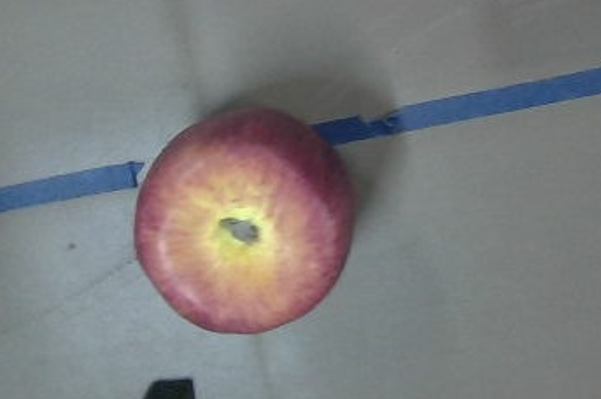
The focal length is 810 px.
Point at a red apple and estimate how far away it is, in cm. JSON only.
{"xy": [244, 217], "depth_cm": 25.2}
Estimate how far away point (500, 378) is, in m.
0.326
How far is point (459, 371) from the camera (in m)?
0.326
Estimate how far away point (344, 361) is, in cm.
32.6
